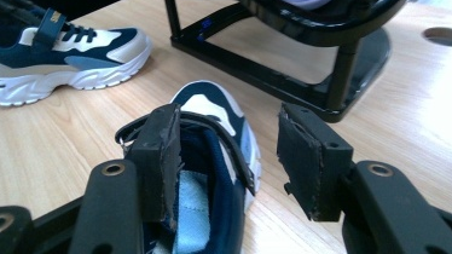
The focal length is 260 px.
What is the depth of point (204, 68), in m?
0.35
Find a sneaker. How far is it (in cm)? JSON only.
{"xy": [50, 56], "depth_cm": 31.6}
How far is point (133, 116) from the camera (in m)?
0.30
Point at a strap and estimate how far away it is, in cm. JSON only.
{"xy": [53, 19], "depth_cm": 31.3}
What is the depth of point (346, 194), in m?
0.07
